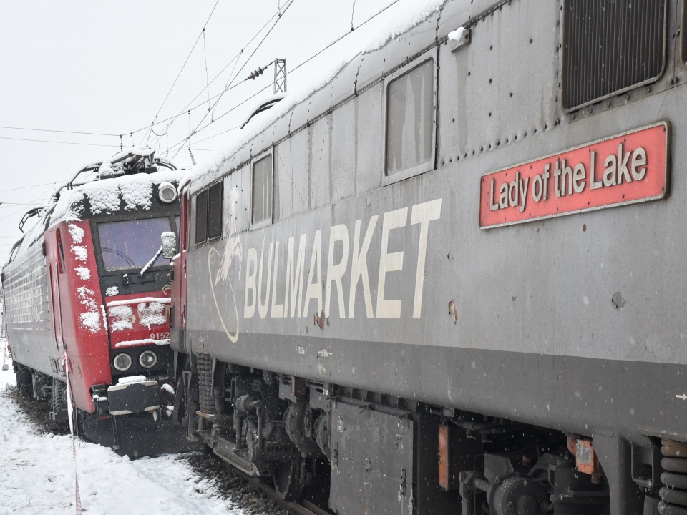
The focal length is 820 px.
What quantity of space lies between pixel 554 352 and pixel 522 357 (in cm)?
22

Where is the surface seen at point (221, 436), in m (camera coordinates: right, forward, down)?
(-1.40, 9.48, 2.06)

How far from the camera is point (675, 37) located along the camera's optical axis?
113 inches

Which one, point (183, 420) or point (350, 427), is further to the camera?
point (183, 420)

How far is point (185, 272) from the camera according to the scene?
33.5 feet

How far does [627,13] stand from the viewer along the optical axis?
10.2 ft

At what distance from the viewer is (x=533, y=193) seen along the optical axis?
3.54 m

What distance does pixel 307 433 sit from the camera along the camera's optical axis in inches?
278

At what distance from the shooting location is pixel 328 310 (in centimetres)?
564

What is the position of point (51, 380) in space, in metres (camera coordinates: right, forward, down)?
(-5.92, 16.72, 2.49)

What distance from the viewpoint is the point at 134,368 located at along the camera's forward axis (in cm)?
1158

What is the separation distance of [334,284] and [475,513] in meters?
1.78

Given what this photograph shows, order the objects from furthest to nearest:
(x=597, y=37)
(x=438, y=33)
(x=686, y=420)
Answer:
1. (x=438, y=33)
2. (x=597, y=37)
3. (x=686, y=420)

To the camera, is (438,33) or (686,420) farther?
(438,33)

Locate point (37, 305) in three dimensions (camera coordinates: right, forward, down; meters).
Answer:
(-5.61, 15.12, 0.89)

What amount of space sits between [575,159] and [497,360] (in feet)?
3.21

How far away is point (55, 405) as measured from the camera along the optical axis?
14835mm

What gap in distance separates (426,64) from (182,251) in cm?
646

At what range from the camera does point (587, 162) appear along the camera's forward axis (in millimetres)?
3220

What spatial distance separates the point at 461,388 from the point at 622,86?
1.64 m

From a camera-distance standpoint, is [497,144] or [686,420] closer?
[686,420]

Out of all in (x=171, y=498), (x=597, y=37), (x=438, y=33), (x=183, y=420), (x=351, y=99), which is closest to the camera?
(x=597, y=37)

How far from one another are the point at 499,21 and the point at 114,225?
29.5 feet
